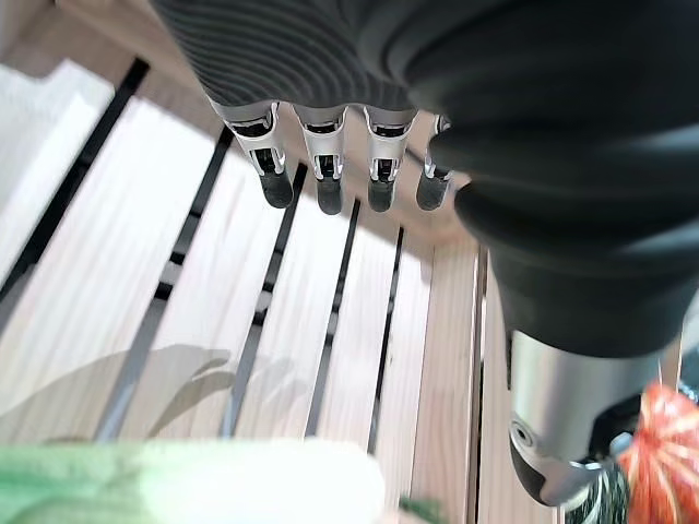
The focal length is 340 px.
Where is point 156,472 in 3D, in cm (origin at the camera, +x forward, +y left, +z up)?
(14.0, 8.2, -7.7)

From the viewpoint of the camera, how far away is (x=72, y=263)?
0.210m

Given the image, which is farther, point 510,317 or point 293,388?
point 293,388

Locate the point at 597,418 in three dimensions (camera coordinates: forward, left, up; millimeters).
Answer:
(76, -53, -30)

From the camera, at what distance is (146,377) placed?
0.743ft

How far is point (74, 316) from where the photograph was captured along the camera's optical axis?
20.6 centimetres

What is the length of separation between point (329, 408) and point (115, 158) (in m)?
0.260

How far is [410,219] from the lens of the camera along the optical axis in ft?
1.430

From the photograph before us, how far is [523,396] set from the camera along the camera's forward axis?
0.083 meters

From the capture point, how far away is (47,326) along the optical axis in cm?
19.7

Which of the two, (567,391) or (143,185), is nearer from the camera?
(567,391)

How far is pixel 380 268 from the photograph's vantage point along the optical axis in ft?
1.291

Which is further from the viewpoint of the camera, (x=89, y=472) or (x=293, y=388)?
(x=293, y=388)

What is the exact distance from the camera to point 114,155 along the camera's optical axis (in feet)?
0.766

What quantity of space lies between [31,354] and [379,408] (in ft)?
0.928

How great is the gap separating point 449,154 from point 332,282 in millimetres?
288

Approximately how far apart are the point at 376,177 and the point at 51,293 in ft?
0.652
